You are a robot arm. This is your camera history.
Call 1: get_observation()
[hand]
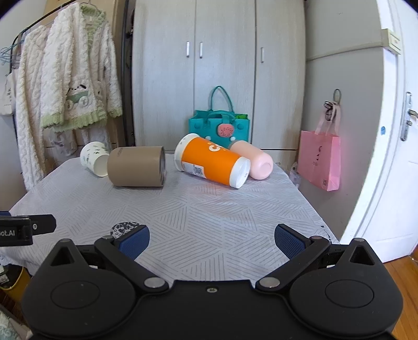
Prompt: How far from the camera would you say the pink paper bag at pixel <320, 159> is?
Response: 86.0 cm

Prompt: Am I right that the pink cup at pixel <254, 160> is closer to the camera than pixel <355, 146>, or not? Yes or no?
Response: Yes

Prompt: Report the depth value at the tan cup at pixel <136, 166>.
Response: 32.0 cm

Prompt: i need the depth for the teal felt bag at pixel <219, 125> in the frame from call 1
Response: 89.1 cm

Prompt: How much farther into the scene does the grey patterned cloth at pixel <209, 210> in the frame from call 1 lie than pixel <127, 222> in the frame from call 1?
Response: 4.1 cm

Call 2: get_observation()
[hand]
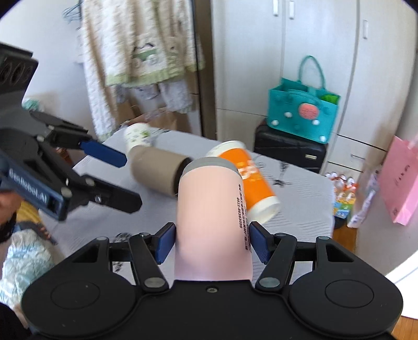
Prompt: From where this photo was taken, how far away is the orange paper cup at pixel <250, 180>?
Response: 29.1 cm

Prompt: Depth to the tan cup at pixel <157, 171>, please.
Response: 31.6 cm

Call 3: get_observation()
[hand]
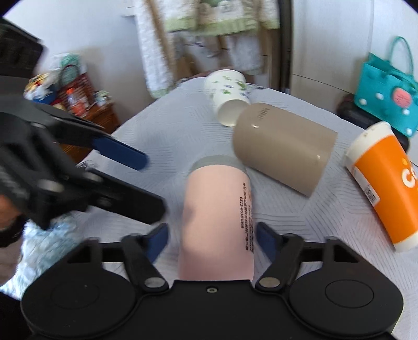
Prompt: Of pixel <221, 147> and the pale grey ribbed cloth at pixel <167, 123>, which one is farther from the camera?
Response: The pale grey ribbed cloth at pixel <167, 123>

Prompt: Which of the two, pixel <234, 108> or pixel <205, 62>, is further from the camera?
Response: Pixel <205, 62>

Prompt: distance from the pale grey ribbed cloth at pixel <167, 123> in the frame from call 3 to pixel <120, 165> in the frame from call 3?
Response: 10.8 cm

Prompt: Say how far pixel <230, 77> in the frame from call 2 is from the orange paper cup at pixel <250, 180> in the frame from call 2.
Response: 82.9 cm

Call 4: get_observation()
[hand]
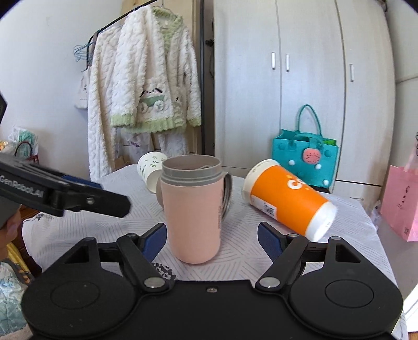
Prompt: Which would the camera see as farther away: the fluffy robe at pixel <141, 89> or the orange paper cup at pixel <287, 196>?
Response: The fluffy robe

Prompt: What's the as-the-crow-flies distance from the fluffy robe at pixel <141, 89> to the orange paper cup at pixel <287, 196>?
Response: 70.7 cm

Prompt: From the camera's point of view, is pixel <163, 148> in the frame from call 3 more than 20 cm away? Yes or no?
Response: Yes

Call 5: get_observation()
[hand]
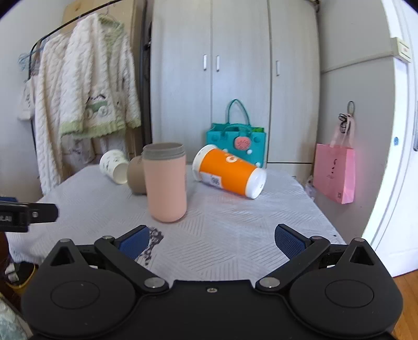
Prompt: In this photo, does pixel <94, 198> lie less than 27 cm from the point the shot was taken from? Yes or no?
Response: No

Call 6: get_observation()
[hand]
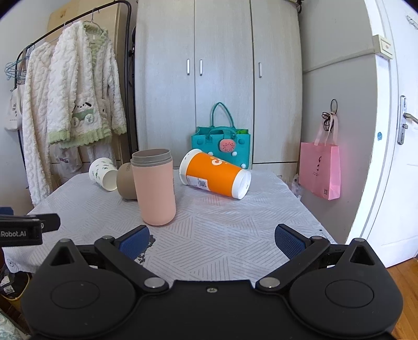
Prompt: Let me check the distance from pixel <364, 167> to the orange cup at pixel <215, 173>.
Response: 67.8 cm

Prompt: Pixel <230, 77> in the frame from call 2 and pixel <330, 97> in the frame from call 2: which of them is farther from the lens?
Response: Pixel <230, 77> in the frame from call 2

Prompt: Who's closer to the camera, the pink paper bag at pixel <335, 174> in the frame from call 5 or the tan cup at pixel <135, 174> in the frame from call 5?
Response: The tan cup

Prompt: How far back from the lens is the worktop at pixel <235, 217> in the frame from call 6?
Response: 33.1 cm

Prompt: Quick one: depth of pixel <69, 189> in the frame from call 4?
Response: 9.7 cm

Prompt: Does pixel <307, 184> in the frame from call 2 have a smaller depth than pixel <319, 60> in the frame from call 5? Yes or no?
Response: Yes

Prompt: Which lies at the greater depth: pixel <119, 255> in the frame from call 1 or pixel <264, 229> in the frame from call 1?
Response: Pixel <264, 229> in the frame from call 1

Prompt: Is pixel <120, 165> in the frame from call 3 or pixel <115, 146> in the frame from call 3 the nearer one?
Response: Pixel <115, 146> in the frame from call 3

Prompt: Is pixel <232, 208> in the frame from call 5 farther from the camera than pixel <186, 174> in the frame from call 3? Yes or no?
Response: Yes

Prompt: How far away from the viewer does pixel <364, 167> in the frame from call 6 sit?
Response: 62.5 cm

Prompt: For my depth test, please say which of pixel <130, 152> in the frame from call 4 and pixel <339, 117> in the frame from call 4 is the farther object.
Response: Pixel <130, 152> in the frame from call 4

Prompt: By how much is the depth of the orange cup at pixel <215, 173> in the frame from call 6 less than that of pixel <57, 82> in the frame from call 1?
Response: 11.4 cm

